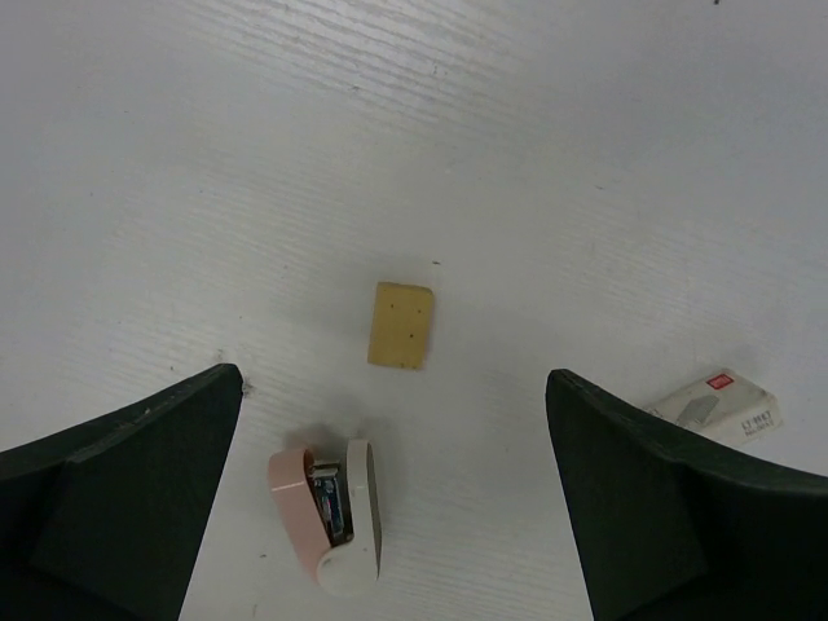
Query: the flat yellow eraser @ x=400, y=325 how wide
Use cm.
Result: About 2.4 centimetres, judging by the image.
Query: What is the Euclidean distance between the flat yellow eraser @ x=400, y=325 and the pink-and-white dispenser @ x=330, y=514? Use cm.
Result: They're about 8.3 centimetres apart.
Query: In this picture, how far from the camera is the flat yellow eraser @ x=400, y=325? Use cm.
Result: I'd estimate 20.1 centimetres.
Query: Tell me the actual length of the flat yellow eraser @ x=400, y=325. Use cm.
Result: My estimate is 3.4 centimetres.
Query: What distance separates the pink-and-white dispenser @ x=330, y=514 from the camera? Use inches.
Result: Maybe 8.2 inches.
